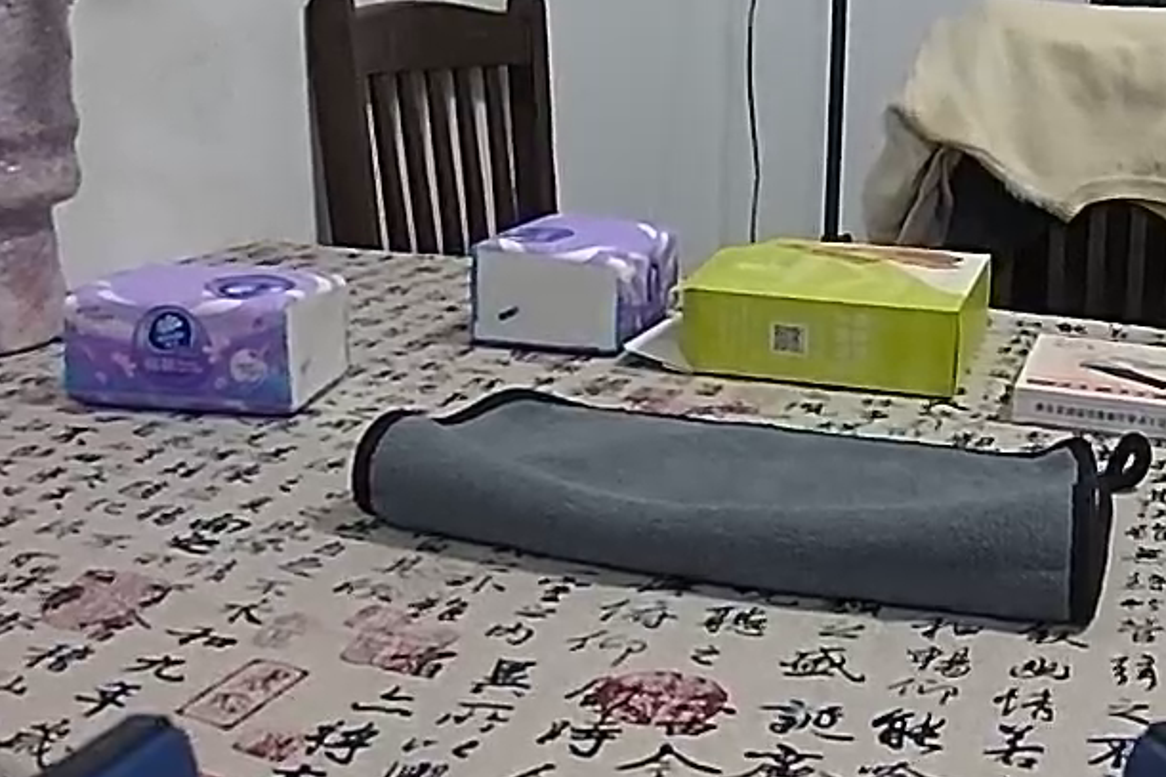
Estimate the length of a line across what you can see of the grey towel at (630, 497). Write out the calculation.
Physical size ≈ 29.4 cm
Opposite edges: (356, 477), (1108, 532)
Apparent size = √((1108 − 356)² + (532 − 477)²) = 754 px
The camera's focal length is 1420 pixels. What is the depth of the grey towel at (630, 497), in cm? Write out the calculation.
Distance from the camera = focal length × physical size ÷ apparent size = 1420 × 29.4 ÷ 754 = 55.4 cm
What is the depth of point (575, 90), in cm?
181.8
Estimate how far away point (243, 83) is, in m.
1.23
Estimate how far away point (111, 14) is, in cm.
105.5
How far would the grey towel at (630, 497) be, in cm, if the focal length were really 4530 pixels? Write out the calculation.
Distance from the camera = focal length × physical size ÷ apparent size = 4530 × 29.4 ÷ 754 = 176.6 cm
